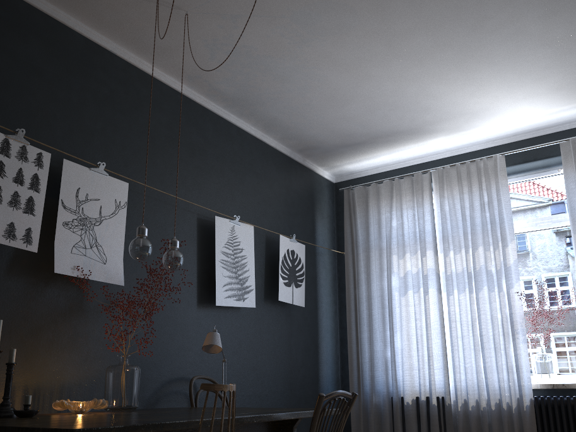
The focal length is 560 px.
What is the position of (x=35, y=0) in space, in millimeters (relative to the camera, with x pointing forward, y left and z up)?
(3247, 1437, 1225)

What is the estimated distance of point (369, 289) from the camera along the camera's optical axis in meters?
5.29

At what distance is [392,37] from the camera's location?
3.63 m

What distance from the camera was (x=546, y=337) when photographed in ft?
14.5

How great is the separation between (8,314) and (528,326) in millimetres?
4021

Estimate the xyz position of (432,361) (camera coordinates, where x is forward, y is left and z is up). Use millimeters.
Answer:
(4762, -1245, -1250)

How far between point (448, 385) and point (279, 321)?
4.97 ft

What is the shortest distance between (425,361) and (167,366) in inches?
93.3

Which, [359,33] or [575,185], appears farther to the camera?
[575,185]

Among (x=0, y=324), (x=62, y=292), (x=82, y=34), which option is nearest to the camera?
(x=0, y=324)

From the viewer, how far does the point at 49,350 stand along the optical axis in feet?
9.68

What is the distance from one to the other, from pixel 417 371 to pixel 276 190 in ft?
6.69

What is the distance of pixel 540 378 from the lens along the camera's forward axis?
173 inches

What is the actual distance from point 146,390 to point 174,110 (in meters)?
1.96

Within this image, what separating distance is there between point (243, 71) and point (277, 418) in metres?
2.50

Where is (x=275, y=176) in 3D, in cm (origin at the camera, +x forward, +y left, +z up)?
(507, 11, 36)

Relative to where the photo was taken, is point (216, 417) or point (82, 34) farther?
point (82, 34)

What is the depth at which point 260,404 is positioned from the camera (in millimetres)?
4326

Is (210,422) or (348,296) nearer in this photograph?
(210,422)

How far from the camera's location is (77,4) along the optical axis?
3.32m

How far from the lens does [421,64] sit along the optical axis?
393cm

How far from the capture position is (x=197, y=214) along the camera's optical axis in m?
4.10

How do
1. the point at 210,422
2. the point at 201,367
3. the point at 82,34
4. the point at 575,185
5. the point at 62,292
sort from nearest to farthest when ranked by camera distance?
the point at 210,422 → the point at 62,292 → the point at 82,34 → the point at 201,367 → the point at 575,185
